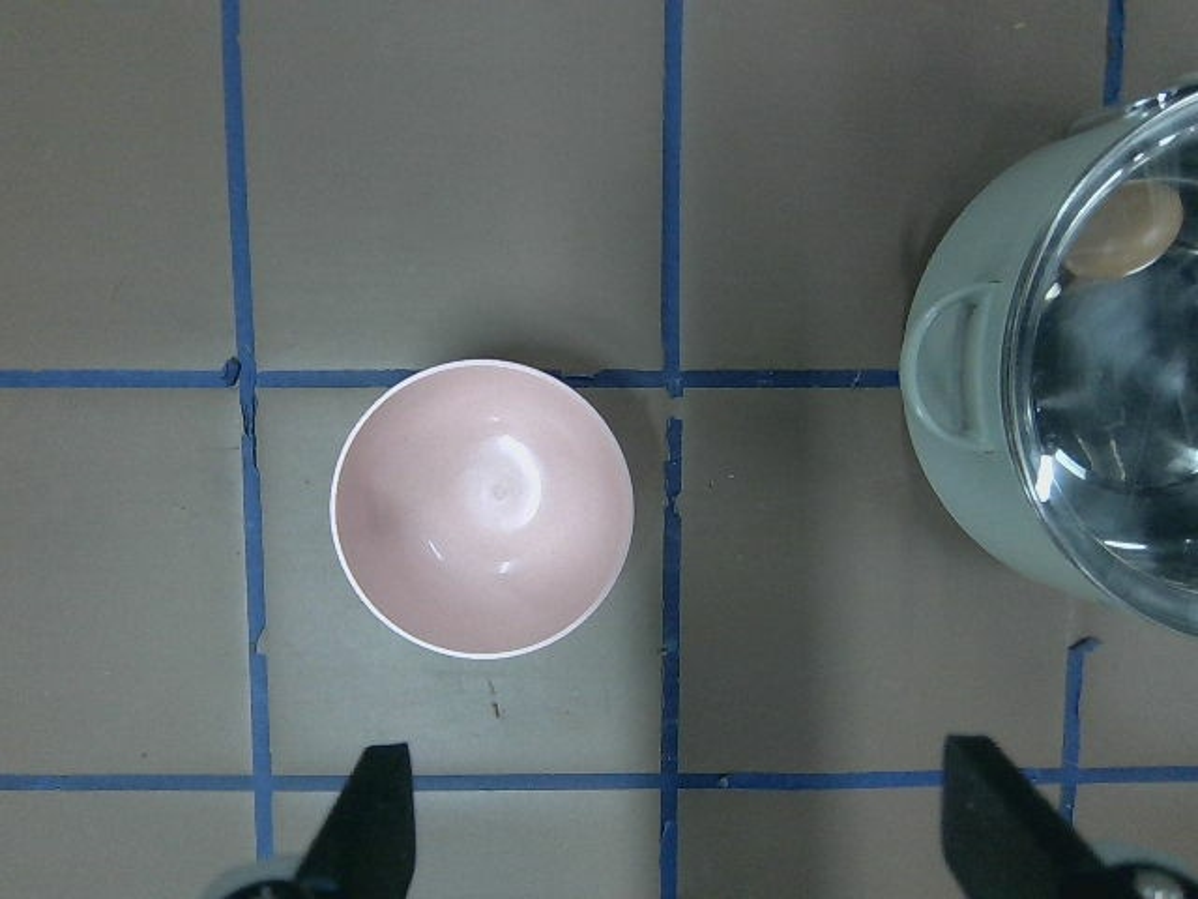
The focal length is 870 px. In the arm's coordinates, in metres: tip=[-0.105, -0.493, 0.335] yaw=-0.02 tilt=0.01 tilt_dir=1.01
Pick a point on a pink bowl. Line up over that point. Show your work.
Pink bowl: at (480, 506)
Where the gripper would land: (625, 514)
Gap right in the image: about -0.081 m
Gap up in the image: about -0.003 m
Image right, in the arm's axes = (cos(yaw), sin(yaw)) = (cos(-0.02), sin(-0.02)) = (1.000, -0.020)
Image up, in the arm's axes = (-sin(yaw), cos(yaw)) = (0.020, 1.000)
Move = gap right * image right + gap up * image up = -0.081 * (1.000, -0.020) + (-0.003) * (0.020, 1.000) = (-0.081, -0.001) m
Goal = tip + move = (-0.105, -0.493) + (-0.081, -0.001) = (-0.186, -0.494) m
Distance to move = sqrt((-0.081)^2 + (-0.001)^2) = 0.081 m
Lined up before moving (within 0.02 m)? 0.081 >= 0.02, so no
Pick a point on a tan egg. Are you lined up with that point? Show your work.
Tan egg: at (1133, 225)
Where the gripper would land: (625, 514)
Gap right in the image: about 0.242 m
Gap up in the image: about 0.138 m
Image right, in the arm's axes = (cos(yaw), sin(yaw)) = (cos(-0.02), sin(-0.02)) = (1.000, -0.020)
Image up, in the arm's axes = (-sin(yaw), cos(yaw)) = (0.020, 1.000)
Move = gap right * image right + gap up * image up = 0.242 * (1.000, -0.020) + 0.138 * (0.020, 1.000) = (0.245, 0.133) m
Goal = tip + move = (-0.105, -0.493) + (0.245, 0.133) = (0.140, -0.360) m
Distance to move = sqrt(0.245^2 + 0.133^2) = 0.279 m
Lined up (within 0.02 m)? 0.279 >= 0.02, so no
